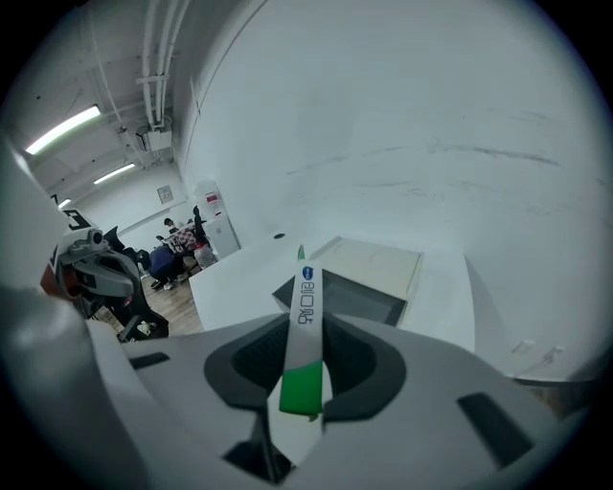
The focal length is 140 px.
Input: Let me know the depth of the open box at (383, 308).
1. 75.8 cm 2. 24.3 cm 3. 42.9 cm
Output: 2
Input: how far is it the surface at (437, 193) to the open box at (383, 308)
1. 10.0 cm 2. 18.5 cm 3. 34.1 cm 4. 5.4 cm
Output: 3
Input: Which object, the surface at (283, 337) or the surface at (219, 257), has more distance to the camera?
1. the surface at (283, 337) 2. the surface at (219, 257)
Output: 2
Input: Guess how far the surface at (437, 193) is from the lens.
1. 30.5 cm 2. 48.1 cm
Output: 1
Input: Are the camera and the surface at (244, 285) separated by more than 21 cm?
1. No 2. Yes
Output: 2
